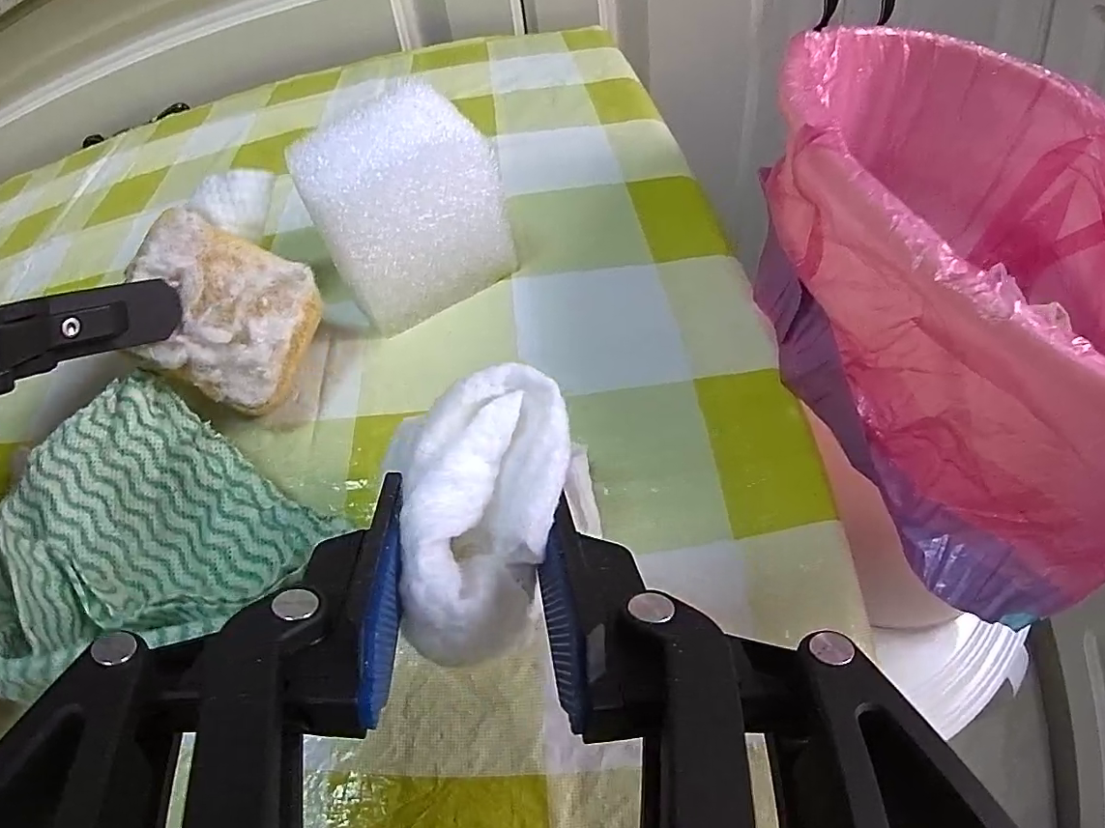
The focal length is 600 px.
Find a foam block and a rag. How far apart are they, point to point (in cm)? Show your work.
Foam block: at (407, 220), depth ~ 19.1 cm
Rag: at (115, 511), depth ~ 15.2 cm
Offset across the image ~ 12.6 cm
Depth offset = 19.1 - 15.2 = 3.9 cm
Straight-line distance = sqrt(offset across the image**2 + depth offset**2) = sqrt(12.6**2 + 3.9**2) = 13.2 cm
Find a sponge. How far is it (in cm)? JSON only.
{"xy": [226, 316], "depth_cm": 17.7}
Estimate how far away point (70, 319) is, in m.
0.13
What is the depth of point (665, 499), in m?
0.16
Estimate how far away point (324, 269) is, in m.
0.26
